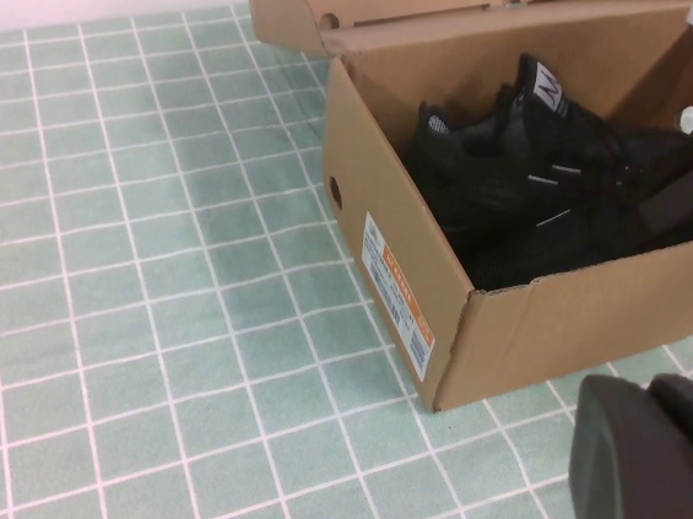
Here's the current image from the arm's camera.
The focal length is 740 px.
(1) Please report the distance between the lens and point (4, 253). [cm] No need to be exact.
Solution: The camera is 51 cm from point (4, 253).
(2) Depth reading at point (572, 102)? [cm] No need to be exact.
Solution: That's 51 cm.
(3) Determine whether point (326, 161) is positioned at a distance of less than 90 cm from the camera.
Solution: Yes
